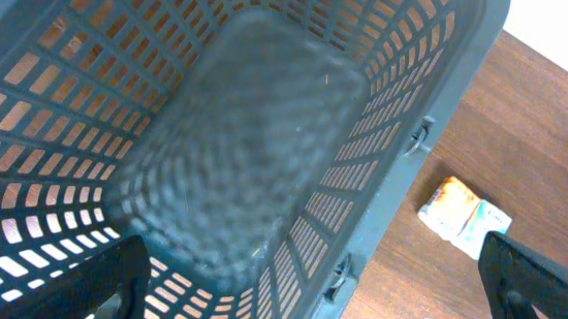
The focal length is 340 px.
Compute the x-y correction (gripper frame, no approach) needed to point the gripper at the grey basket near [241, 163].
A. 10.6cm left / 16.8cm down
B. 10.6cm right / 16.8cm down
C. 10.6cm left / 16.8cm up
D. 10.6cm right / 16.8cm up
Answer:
A
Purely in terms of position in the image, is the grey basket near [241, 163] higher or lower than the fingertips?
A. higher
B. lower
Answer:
A
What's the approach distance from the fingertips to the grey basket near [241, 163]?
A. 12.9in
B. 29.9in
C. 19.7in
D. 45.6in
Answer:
A
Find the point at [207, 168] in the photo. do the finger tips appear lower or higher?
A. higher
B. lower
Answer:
B
